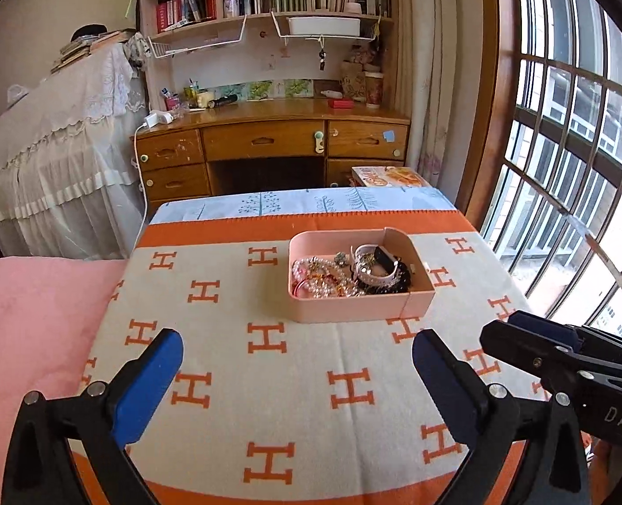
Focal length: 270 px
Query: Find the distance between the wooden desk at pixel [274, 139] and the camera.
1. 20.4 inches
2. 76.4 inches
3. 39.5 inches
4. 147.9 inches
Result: 3
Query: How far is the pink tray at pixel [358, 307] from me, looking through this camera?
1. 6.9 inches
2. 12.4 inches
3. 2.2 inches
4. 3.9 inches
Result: 2
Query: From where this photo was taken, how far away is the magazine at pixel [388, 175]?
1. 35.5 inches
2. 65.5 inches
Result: 1
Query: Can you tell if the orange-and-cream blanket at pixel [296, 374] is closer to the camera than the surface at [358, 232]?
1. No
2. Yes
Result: 2
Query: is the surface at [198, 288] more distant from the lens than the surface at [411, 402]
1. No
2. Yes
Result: 2
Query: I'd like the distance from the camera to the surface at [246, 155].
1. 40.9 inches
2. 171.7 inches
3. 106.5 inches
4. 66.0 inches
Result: 1
